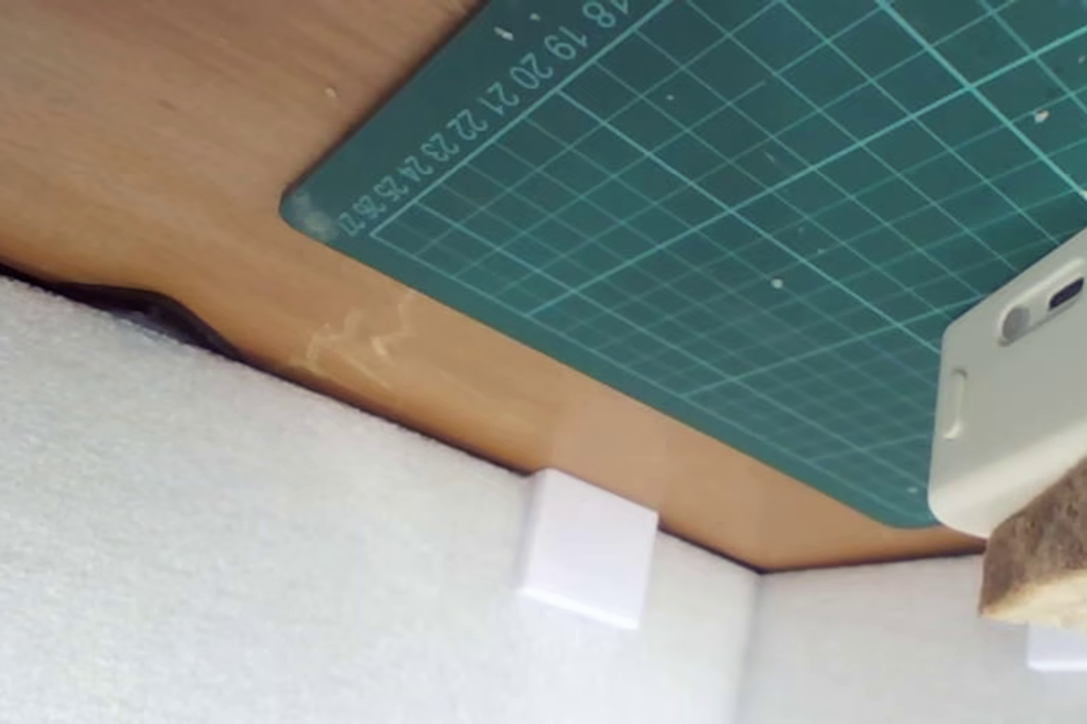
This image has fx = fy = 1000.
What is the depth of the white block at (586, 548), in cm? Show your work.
Real size ~ 6.6 cm
Edges: (568, 609), (603, 491)
Size in the image = sqrt((603 - 568)**2 + (609 - 491)**2) = 123 px
Distance from the camera = focal length * real size / size in the image = 1000 * 6.6 / 123 = 53.7 cm
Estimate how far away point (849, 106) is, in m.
0.236
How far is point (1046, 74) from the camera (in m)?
0.216
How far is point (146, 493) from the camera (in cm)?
40.6
